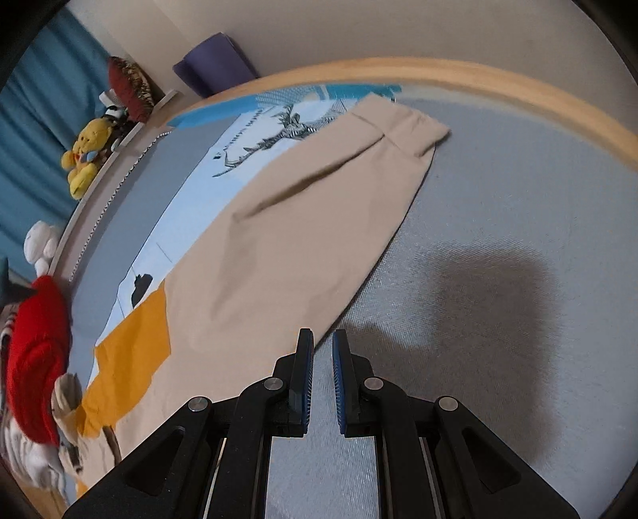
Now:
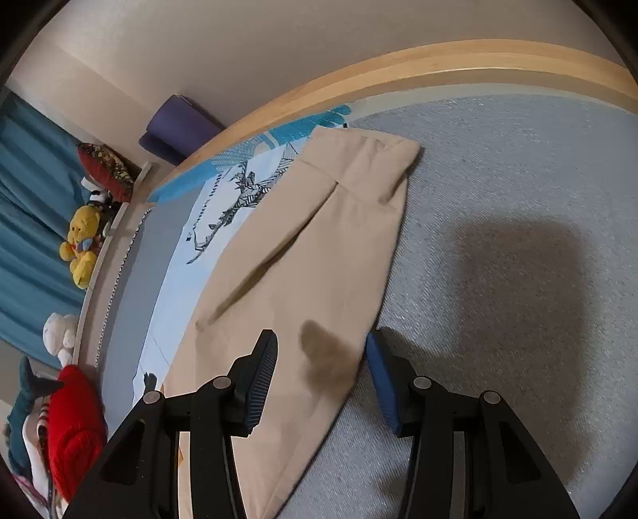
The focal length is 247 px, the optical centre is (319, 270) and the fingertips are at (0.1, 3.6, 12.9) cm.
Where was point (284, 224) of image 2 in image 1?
[332, 152]
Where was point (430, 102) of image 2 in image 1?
[464, 105]
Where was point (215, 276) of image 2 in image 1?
[257, 180]
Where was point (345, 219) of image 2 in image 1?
[385, 161]
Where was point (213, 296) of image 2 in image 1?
[255, 194]
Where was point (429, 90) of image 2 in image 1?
[466, 96]
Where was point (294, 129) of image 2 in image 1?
[348, 90]
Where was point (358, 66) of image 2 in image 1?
[415, 60]
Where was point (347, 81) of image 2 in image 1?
[404, 68]
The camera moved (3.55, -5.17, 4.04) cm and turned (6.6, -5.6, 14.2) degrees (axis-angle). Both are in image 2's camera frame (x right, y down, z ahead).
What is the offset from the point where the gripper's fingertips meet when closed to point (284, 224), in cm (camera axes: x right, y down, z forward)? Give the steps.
Match in image 1: (332, 152)
Lens distortion: small
Corrected for the turn = (332, 152) rotated by (-6.6, 5.6, -14.2) degrees = (330, 182)
Shift in x = 330 - 284 = 46 px
Pixels from centre = 330 - 319 = 11 px
Depth = (focal length · move right - pixels from centre · move ahead) / shift = (247 · 3.55 - 11 · 4.04) / 46 = (876.85 - 44.44) / 46 = 832.41 / 46 = 18.1 cm
Right of the camera = (x - centre x) · depth / focal length = (284 - 319) · 18.1 / 247 = -2.6 cm
Down from the camera = (y - centre y) · depth / focal length = (224 - 270) · 18.1 / 247 = -3.4 cm
Offset = (right, down, depth) - fingertips = (-2.6, -3.4, 18.1) - (0.1, 3.6, 12.9) = (-2.7, -7.0, 5.2) cm
Is that point where the fingertips would close? no
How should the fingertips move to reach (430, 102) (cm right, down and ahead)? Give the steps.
Match in image 1: (464, 105)
Lens distortion: too large to triangulate
Depth ≈ 14.3 cm
Right of the camera ≈ 8.6 cm
Down from the camera ≈ -12.9 cm
Offset = (right, down, depth) - fingertips = (8.6, -12.9, 14.3) - (0.1, 3.6, 12.9) = (8.5, -16.5, 1.4) cm
Is that point where the fingertips would close? no
